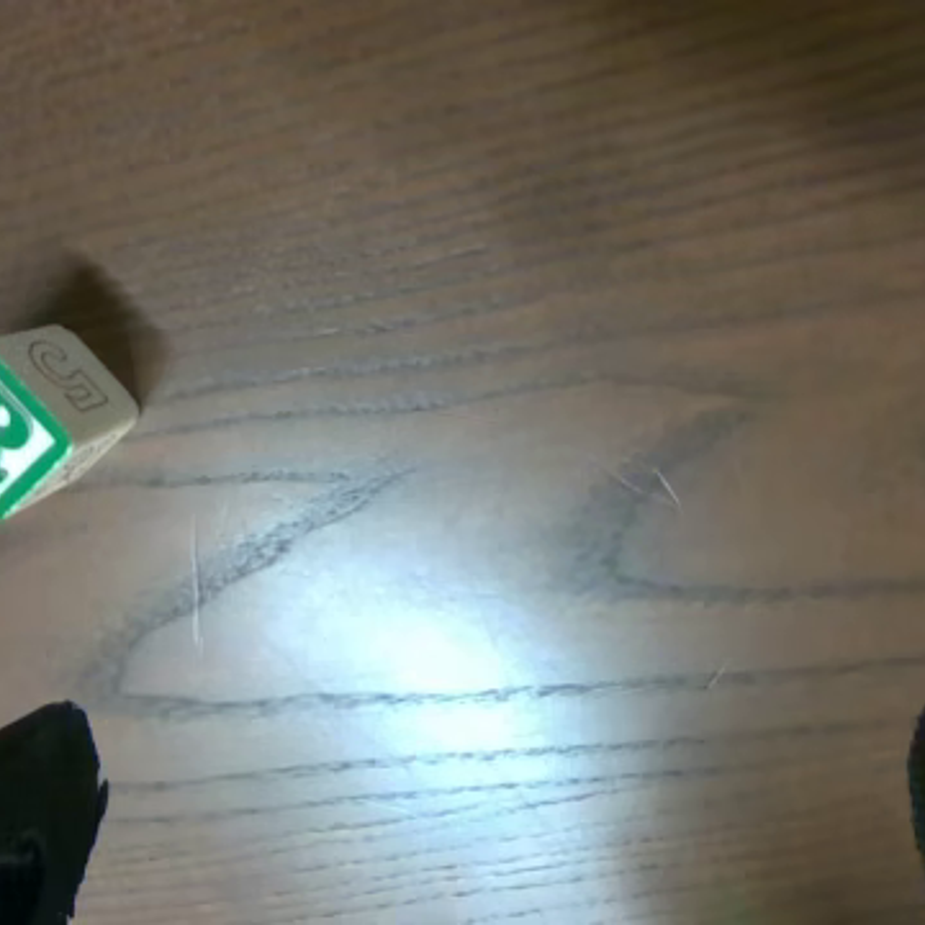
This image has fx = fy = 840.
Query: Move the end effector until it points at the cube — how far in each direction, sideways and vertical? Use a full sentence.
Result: The planar move that aligns the end effector with the cube is 100 mm to the left and 6 mm up.
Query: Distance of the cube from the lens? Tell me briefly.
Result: From the lens, the cube is about 176 mm away.
